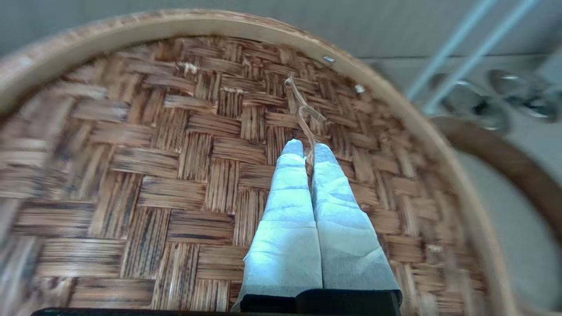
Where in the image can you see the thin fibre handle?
[303,110]

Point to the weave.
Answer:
(175, 175)

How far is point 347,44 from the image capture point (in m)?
0.75

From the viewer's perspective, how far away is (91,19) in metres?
0.47

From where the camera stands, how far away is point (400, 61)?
35.76 inches
